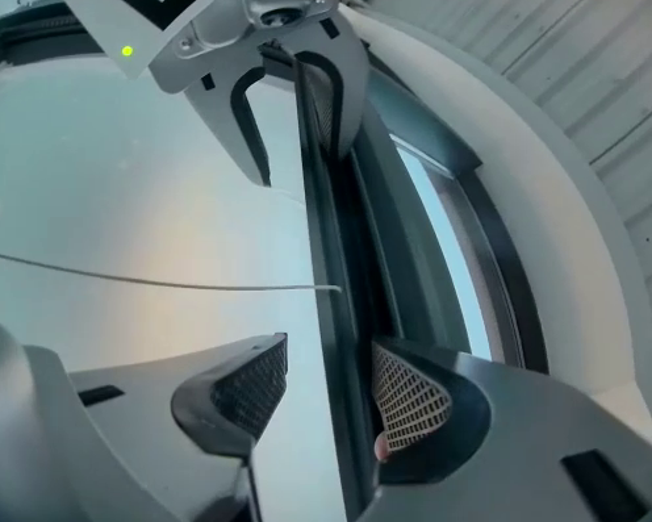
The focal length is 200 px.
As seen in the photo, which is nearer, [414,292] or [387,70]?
[414,292]

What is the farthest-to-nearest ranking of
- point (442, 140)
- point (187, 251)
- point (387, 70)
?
point (387, 70) > point (442, 140) > point (187, 251)

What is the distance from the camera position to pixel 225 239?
0.162 meters

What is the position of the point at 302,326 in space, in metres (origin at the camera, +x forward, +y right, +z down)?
(0.172, -0.020, 0.058)

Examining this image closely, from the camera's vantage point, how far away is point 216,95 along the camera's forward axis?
8.3 cm

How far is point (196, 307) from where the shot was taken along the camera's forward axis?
0.138 meters

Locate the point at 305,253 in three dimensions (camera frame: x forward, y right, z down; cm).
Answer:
(19.8, -2.1, -0.8)

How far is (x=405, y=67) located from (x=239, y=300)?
1609 mm

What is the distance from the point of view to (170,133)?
15.9 cm

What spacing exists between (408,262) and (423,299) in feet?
0.080

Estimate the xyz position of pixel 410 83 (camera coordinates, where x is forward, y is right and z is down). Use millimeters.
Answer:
(878, 528, -1071)

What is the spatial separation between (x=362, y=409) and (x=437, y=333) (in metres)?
0.065

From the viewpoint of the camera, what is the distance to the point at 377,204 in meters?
0.132

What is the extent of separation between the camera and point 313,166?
0.476ft

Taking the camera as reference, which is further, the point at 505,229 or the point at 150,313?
the point at 505,229

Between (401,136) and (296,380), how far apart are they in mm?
614

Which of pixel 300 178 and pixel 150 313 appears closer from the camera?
pixel 150 313

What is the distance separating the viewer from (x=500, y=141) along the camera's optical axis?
21.30 inches

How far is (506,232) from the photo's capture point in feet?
1.804

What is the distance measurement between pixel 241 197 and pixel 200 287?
3.73 inches

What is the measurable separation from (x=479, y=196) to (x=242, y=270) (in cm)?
83.9

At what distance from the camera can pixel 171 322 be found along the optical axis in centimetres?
12.5

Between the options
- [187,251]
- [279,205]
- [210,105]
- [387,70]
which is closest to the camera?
[210,105]
